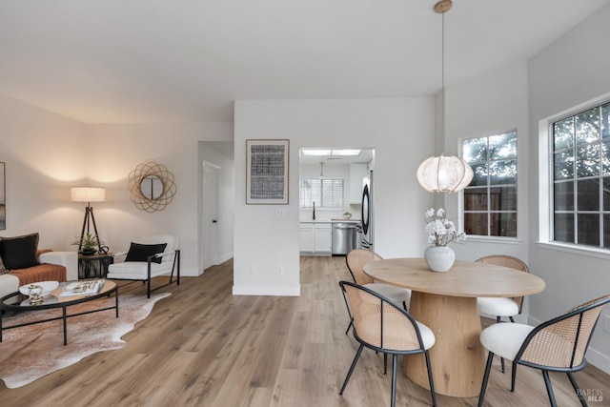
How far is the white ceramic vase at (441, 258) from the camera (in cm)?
204.9
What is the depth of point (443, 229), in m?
2.098
